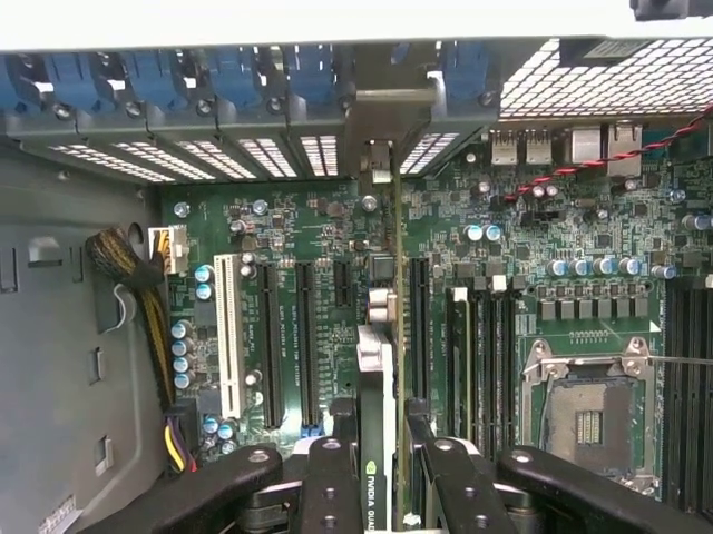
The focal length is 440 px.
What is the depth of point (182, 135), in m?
0.133
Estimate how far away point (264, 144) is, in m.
0.148
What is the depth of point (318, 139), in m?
0.147
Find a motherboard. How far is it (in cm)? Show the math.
Pixel: (538, 297)
Edges: (171, 310), (671, 319)
Size in pixels = sqrt((671 - 171)^2 + (319 - 310)^2) = 500 px
True size: about 27.8 cm
Distance from the camera = focal length * true size / size in pixels = 440 * 27.8 / 500 = 24.5 cm
